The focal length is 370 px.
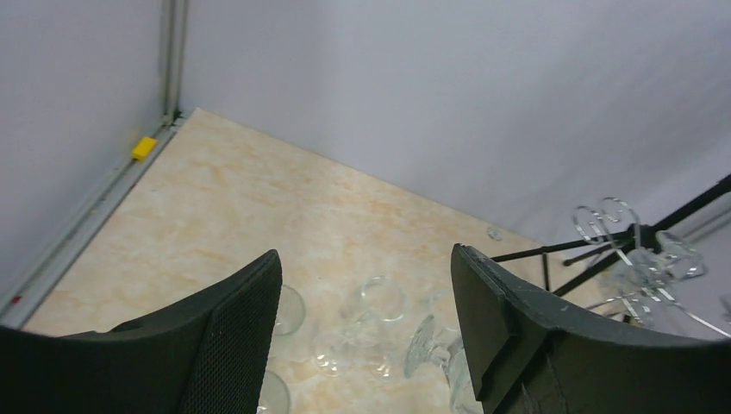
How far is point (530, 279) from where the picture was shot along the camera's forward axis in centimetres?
86.0

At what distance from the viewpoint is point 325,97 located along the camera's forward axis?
0.731 m

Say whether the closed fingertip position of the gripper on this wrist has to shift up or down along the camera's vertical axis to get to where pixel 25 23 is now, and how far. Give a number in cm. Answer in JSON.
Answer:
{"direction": "up", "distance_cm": 19.5}

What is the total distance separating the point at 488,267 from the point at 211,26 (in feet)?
2.301

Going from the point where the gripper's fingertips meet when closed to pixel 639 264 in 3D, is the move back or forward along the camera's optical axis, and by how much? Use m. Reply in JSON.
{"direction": "forward", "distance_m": 0.287}

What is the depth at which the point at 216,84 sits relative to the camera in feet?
2.376

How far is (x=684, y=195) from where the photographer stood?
0.842 m

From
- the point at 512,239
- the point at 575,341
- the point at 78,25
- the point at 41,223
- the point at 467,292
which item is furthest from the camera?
the point at 512,239

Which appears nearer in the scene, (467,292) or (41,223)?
(467,292)

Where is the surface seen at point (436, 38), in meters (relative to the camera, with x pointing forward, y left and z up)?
(0.638, -0.112, 0.290)

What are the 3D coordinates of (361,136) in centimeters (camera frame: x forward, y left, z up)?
(78.9, 2.1, 14.9)

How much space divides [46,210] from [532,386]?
630 millimetres

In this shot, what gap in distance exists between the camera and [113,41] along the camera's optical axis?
501 mm

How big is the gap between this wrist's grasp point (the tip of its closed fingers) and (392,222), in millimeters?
641

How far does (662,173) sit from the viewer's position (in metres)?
0.803

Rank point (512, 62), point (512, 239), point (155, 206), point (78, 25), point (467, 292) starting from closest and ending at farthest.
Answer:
point (467, 292)
point (78, 25)
point (155, 206)
point (512, 62)
point (512, 239)

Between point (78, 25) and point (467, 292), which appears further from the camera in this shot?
point (78, 25)

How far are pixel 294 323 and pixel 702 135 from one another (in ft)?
2.810

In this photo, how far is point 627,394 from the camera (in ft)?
0.175

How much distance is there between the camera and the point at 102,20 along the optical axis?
46.1cm

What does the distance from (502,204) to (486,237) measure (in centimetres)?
8.8

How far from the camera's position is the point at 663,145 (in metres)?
0.755

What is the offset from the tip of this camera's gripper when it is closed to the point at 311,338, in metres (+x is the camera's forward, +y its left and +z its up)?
(0.401, 0.089, -0.175)

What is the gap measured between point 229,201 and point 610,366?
0.657m

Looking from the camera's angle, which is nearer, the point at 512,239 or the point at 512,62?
the point at 512,62

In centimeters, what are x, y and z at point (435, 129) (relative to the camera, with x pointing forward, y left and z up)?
(76.6, -13.2, 15.9)

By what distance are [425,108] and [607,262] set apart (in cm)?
45.6
